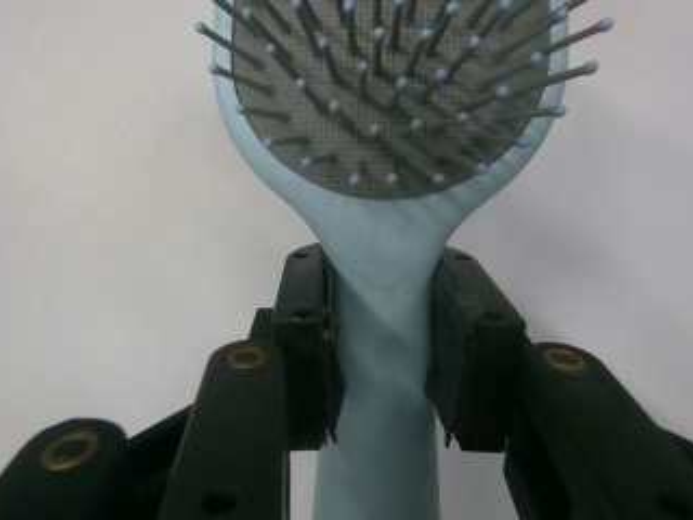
In this image, the depth of the hairbrush at [393, 163] is roughly 8.3cm.
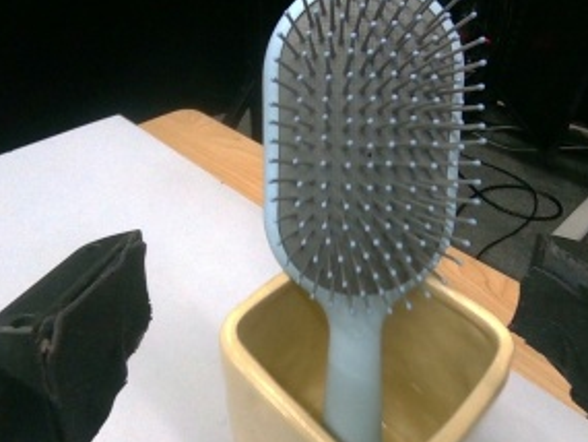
In this image, the depth of the spot at [452, 286] is roughly 34.2cm.
